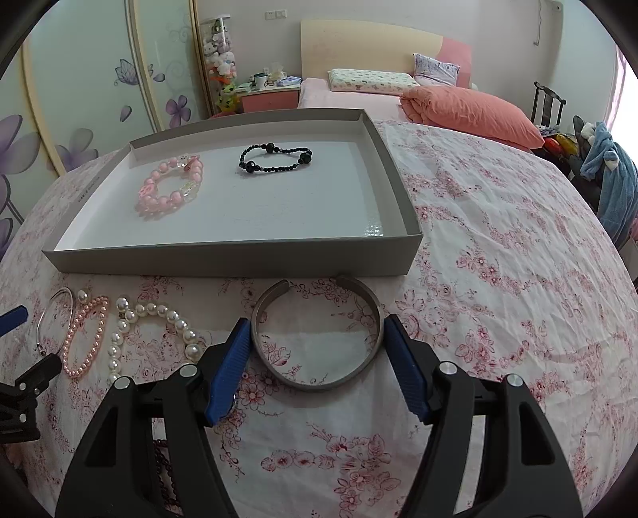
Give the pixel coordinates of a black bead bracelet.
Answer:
(275,159)

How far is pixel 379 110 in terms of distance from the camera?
1.141m

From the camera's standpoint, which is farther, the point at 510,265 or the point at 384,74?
the point at 384,74

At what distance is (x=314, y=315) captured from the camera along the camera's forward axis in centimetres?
12.9

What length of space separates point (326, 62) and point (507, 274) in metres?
2.111

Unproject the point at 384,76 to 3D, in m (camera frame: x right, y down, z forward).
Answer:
(0.489, -1.342, 1.401)

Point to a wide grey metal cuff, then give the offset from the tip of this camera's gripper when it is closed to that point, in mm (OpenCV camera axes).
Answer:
[315,385], offset (-3, 22, -26)

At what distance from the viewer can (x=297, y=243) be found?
0.379ft

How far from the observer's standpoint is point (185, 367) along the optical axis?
0.237 feet

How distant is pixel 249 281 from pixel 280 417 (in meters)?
0.080

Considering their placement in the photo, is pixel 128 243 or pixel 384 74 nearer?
pixel 128 243

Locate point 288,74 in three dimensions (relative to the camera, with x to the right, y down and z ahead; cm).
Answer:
(-25.7, -157.2, 165.5)

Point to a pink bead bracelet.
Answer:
(168, 195)

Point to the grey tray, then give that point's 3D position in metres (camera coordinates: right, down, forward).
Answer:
(239, 259), at (-0.041, 0.000, 0.125)

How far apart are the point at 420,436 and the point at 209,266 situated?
0.143 m

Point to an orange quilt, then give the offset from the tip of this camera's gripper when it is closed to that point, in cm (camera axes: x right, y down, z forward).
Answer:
(471, 111), offset (66.9, -68.3, 65.4)

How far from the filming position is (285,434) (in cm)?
9.0

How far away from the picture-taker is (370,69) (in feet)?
5.084

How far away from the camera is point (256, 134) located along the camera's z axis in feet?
0.841

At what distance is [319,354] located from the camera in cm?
11.6

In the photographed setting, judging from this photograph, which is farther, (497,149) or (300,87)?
(300,87)

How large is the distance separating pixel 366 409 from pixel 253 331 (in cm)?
6.7
